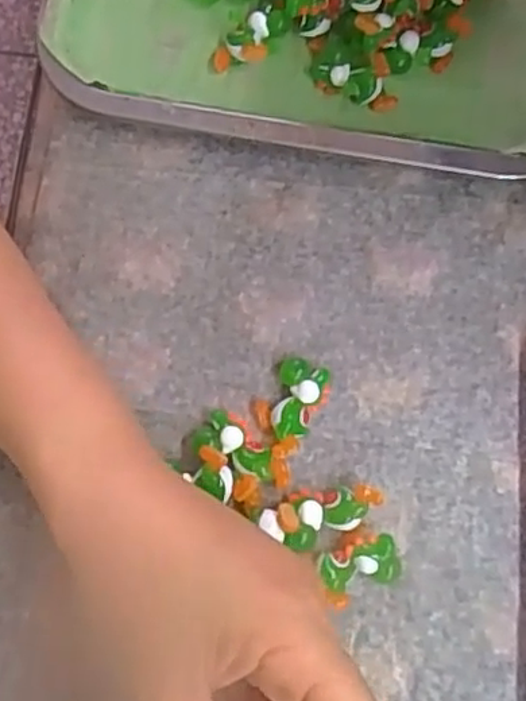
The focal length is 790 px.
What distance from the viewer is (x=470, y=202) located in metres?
0.344

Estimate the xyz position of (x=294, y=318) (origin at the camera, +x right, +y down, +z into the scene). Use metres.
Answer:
(0.013, -0.014, 0.332)

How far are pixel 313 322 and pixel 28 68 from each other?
102.0cm

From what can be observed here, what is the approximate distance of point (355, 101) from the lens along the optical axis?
0.346m

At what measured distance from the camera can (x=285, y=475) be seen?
1.025 ft

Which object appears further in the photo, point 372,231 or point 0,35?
point 0,35

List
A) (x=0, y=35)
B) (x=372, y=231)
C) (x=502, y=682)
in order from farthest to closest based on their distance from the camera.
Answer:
1. (x=0, y=35)
2. (x=372, y=231)
3. (x=502, y=682)

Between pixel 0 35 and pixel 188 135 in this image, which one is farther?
pixel 0 35

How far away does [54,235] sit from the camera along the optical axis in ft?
1.104

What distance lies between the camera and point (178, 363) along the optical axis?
0.328m

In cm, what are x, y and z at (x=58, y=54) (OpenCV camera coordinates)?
(-8.8, -12.7, 32.4)

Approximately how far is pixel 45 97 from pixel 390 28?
0.158 metres

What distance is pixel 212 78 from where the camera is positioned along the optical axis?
35.1 cm

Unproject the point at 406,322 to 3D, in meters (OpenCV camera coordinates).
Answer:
(0.060, -0.012, 0.334)

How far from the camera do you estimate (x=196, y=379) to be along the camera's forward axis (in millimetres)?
326

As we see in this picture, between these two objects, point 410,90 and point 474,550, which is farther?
point 410,90

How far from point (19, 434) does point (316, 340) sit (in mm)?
130

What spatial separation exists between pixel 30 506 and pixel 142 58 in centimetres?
19.9

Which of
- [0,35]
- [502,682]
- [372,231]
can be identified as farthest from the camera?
[0,35]

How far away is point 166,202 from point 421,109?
122mm

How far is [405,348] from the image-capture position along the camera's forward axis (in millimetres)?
332

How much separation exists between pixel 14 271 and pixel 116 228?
0.182 ft

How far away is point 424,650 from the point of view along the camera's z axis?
31.1 cm
